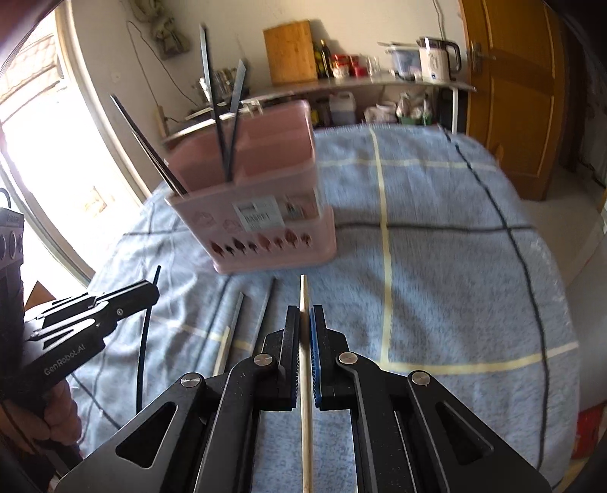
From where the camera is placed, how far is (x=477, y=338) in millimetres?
145

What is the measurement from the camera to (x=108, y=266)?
35.4 centimetres

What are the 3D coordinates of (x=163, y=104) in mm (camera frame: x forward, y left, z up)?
(1133, 944, 1023)

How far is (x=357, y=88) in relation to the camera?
115.2 centimetres

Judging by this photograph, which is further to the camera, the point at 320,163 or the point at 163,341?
the point at 320,163

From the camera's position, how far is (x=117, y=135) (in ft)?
2.986

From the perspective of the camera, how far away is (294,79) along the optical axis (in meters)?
1.166

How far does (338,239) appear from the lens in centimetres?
25.6

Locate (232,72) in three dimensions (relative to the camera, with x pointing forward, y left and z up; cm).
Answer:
(106.3, 42.6, 112.2)

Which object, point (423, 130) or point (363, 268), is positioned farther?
point (423, 130)

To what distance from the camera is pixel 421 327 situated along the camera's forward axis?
168 mm

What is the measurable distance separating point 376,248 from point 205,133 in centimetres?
22.9

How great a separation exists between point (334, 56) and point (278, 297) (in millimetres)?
1481

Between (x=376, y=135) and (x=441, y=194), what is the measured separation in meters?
0.216

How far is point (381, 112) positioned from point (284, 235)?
1346 mm

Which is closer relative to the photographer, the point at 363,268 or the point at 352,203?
the point at 363,268

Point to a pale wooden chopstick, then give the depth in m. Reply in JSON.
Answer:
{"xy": [304, 292], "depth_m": 0.135}

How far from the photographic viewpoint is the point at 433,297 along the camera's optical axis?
18.1 centimetres
